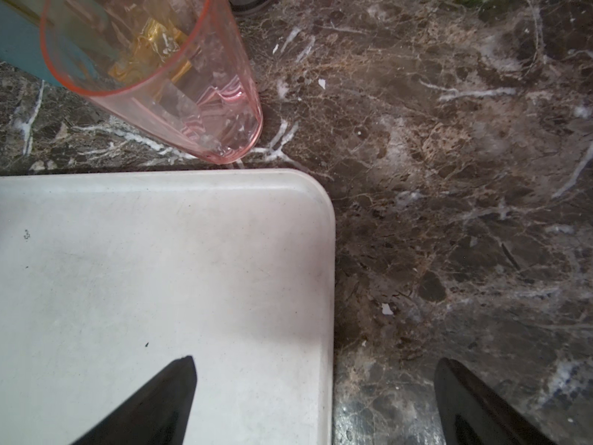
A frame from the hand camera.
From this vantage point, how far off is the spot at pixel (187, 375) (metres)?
The camera is 0.091 m from the spot at pixel (187, 375).
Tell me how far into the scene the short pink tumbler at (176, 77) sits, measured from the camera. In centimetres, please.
10.8 cm or so.
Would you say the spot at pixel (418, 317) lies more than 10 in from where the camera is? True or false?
false
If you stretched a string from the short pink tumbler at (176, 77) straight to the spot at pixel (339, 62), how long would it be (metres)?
Looks like 0.129 m.
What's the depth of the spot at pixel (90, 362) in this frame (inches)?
Roughly 7.3 in from the viewpoint.
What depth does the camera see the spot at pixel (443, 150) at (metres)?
It's about 0.162 m away.
